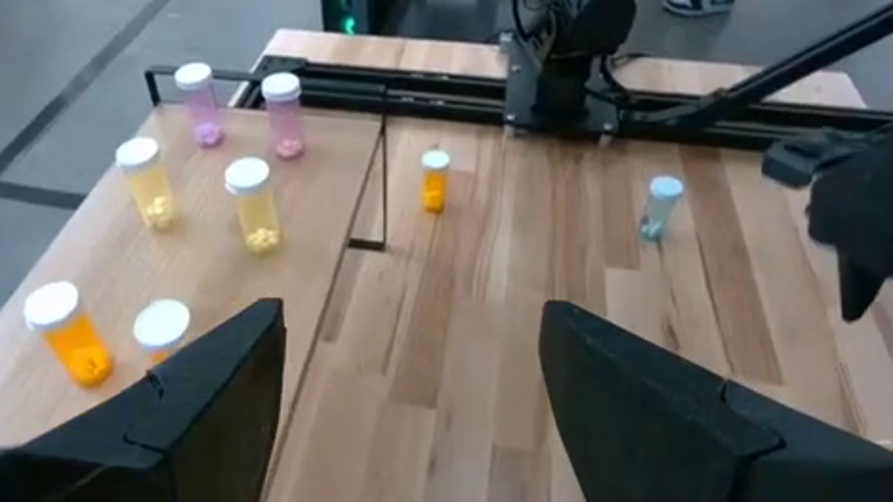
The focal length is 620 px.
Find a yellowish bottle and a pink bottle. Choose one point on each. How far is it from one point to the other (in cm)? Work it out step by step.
Yellowish bottle: at (56, 319), depth ≈ 29.6 cm
Pink bottle: at (281, 84), depth ≈ 43.9 cm
Offset across the image ≈ 16.9 cm
Depth offset = 43.9 − 29.6 = 14.3 cm
Total distance = √(offset across the image² + depth offset²) = √(16.9² + 14.3²) = 22.1 cm
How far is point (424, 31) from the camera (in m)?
2.260
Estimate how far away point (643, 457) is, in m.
0.076
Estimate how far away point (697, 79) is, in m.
0.757
